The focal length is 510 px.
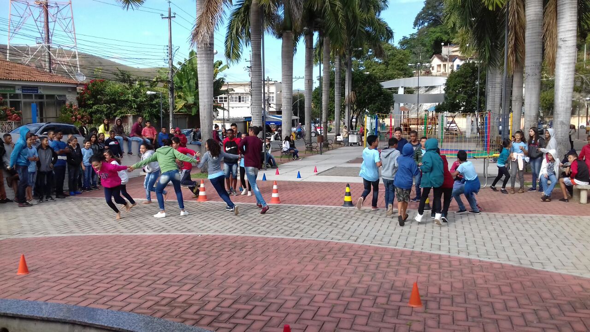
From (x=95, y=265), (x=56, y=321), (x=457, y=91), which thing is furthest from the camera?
(x=457, y=91)

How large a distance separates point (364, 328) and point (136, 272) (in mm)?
3365

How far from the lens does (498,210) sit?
36.3 feet

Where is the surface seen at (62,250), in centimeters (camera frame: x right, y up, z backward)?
(-370, -135, -812)

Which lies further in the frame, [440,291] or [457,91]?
[457,91]

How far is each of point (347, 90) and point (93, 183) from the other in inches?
1091

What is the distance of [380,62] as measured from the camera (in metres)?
64.6

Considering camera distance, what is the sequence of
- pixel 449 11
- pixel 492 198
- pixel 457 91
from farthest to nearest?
pixel 457 91, pixel 449 11, pixel 492 198

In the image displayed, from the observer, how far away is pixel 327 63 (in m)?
32.7

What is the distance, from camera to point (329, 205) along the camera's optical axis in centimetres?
1177

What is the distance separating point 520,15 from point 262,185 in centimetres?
1034

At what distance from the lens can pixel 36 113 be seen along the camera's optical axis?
30891 mm

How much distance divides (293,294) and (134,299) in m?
1.83

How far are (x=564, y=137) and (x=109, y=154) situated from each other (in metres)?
11.8

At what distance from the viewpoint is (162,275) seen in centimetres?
671

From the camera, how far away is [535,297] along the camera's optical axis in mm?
5852

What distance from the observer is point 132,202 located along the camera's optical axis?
38.0 feet

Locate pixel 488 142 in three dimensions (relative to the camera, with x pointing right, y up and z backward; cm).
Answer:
(624, 75, -1644)

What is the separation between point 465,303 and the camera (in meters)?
5.68

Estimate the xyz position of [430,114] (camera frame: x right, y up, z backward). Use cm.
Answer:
(1276, 487, -4791)

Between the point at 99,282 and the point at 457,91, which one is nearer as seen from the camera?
the point at 99,282

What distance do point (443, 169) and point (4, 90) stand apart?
99.4 feet
